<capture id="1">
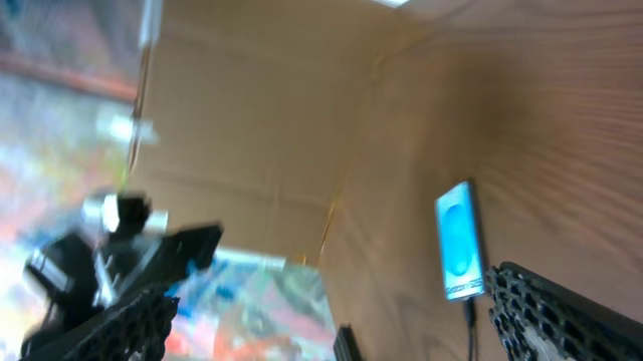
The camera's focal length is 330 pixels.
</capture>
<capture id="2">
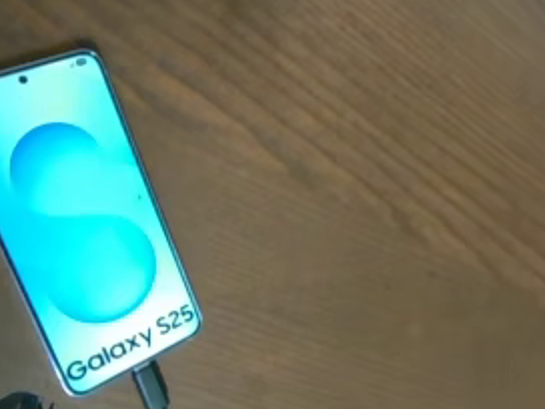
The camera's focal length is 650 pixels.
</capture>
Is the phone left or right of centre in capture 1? Right.
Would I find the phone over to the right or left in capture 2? Left.
